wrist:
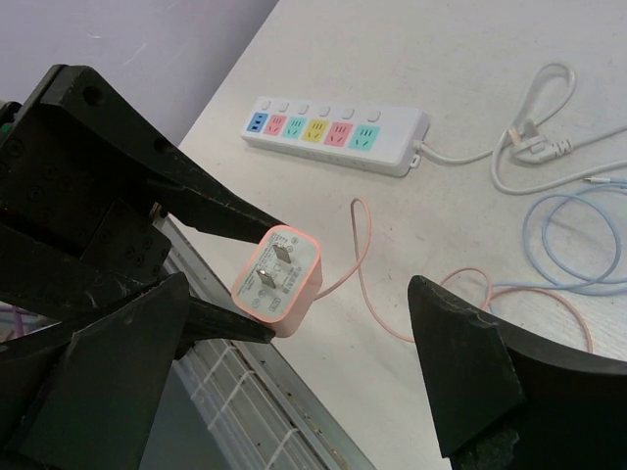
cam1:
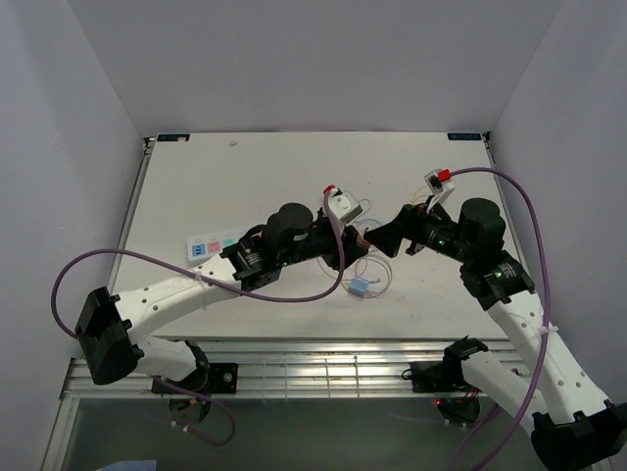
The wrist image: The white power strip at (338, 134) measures 3.3 inches across.
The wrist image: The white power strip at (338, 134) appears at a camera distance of 19.8 inches.
